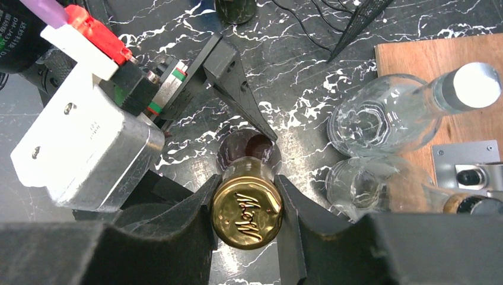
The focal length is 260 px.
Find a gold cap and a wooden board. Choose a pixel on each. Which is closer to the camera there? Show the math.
Gold cap: at (247, 206), depth ≈ 10.2 cm
Wooden board: at (424, 59), depth ≈ 40.9 cm
Compare the depths: 10.2 < 40.9
Answer: gold cap
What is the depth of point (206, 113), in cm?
43.1
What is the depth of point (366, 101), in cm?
28.8
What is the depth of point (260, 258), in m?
0.409
